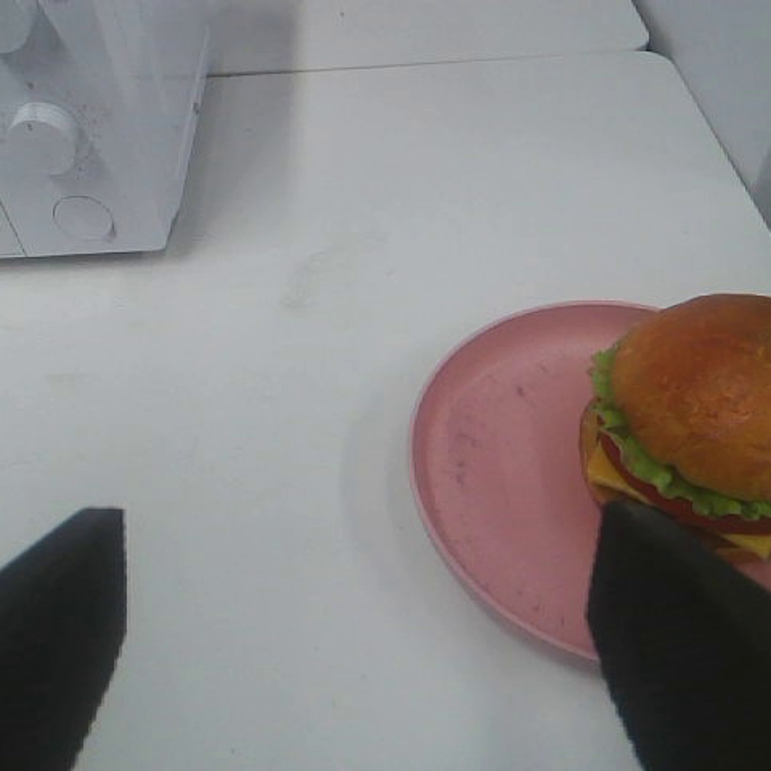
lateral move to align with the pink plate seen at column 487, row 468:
7.3 centimetres right
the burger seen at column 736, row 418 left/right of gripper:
right
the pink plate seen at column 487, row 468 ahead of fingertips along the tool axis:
26.5 centimetres
